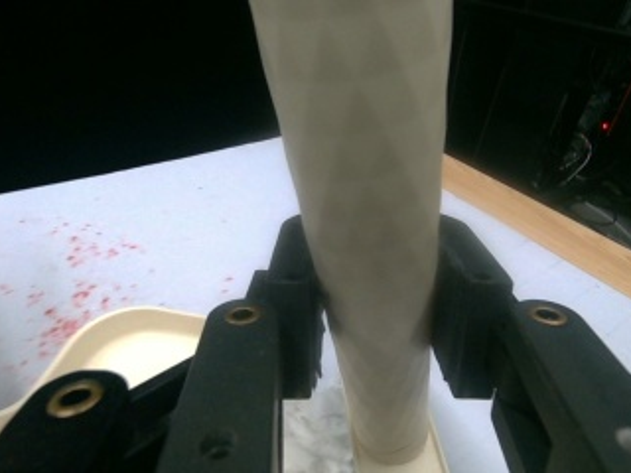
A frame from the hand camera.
Depth check: which is nearer the camera, the cream brush handle at (367, 227) or the spot at pixel (328, 371)? -> cream brush handle at (367, 227)
Camera distance of the spot at pixel (564, 347)? Use cm. Just the number. -> 6.1
Based on this photo, what's the distance between the spot at pixel (405, 257) and the cream brush handle at (367, 227)? Use cm. Just the number. -> 1.0
So how far is the spot at pixel (505, 64) from the spot at pixel (564, 347)? Use cm. Just the number. -> 127.0
How much extra distance from the camera does the spot at pixel (70, 192) have compared with the spot at pixel (405, 257)? Use cm. Just the number. -> 30.5
Tell me the distance from the viewpoint to the spot at pixel (367, 371). Use cm. Just the number. -> 9.3
How much is the distance from the spot at pixel (367, 371) to the spot at pixel (6, 213)? Use cm. Just the number. -> 36.3
